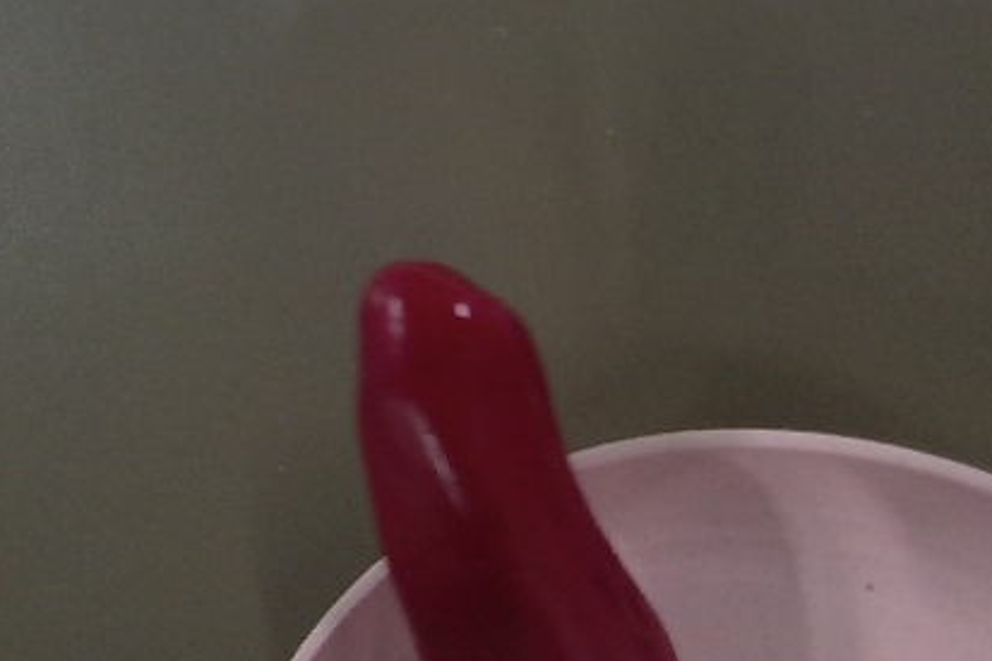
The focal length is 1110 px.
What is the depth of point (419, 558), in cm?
17.4
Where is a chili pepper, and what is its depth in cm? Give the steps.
Pixel: (544, 647)
Edges: (394, 584), (602, 533)
Span in pixels = sqrt((602 - 394)^2 + (584 - 533)^2) = 214 px
Real span ≈ 3.5 cm
Depth = focal length * real span / span in pixels = 1110 * 3.5 / 214 = 18.2 cm
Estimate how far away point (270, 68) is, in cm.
26.1
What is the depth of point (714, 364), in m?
0.224
